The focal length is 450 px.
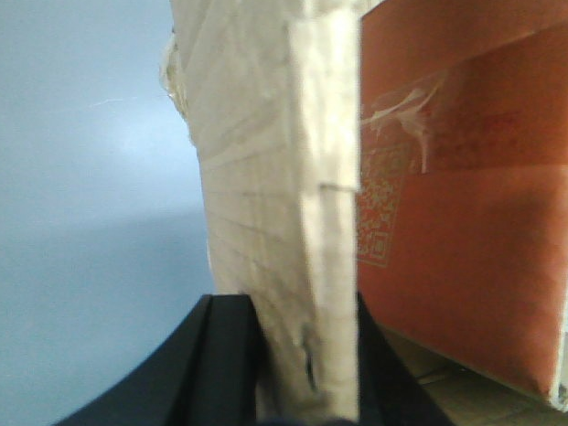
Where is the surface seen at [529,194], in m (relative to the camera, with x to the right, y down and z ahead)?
(0.077, -0.006, 0.145)

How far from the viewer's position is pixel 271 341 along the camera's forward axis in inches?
3.66

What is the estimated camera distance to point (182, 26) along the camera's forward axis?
159 mm

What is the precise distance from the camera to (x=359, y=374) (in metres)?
0.08

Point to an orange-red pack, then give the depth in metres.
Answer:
(457, 232), 0.173 metres

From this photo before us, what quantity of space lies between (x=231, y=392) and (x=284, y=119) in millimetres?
46

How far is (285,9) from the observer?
0.219 feet

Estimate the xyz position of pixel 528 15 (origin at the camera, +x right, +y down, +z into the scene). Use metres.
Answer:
(0.081, -0.066, 0.151)

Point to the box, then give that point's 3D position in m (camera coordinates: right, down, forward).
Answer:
[261,178], at (-0.005, -0.007, 0.093)

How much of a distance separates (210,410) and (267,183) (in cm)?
4.1

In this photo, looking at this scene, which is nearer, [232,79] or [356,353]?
[356,353]

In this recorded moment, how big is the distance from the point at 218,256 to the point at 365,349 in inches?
3.68

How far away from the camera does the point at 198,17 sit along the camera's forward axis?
0.13 m

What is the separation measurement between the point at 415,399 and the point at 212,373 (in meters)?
0.03

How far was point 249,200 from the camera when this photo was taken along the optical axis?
0.11 m

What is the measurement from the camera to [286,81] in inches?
2.73

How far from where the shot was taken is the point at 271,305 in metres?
0.09

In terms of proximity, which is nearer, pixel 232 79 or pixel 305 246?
pixel 305 246
